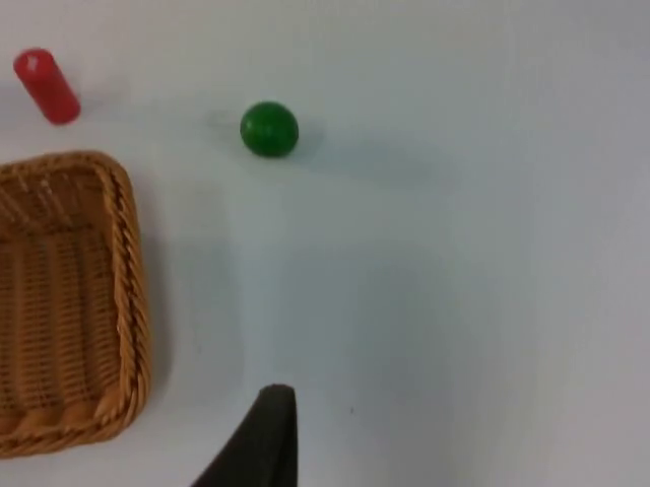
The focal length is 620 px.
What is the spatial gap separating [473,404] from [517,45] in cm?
31.9

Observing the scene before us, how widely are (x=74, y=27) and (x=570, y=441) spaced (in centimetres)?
51.7

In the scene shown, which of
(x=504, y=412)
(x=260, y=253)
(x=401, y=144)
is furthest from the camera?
(x=401, y=144)

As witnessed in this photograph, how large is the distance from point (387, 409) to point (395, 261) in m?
0.108

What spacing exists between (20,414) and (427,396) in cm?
25.7

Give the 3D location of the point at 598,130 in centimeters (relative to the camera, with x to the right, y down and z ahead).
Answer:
(22.0, -10.5, 50.1)

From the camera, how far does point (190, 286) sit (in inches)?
17.49

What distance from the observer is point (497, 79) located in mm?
524

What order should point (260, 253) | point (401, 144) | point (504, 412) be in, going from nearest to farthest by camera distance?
point (504, 412), point (260, 253), point (401, 144)

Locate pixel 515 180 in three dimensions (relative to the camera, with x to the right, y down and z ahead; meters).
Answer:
(0.148, -0.063, 0.481)

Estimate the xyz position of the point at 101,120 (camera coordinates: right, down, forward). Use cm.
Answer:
(-18.1, -11.5, 50.6)

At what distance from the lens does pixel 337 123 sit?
505 millimetres

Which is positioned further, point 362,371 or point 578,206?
point 578,206

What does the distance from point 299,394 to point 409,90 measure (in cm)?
27.0

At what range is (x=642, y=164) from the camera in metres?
0.487

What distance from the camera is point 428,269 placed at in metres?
0.449

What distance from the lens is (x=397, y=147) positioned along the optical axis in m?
0.495

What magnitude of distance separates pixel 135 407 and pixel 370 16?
1.291 feet

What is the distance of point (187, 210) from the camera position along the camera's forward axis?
0.470m

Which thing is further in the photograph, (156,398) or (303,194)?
(303,194)

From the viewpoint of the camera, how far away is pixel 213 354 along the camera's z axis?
0.423m

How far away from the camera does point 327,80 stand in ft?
1.720

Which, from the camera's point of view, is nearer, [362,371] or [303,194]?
[362,371]
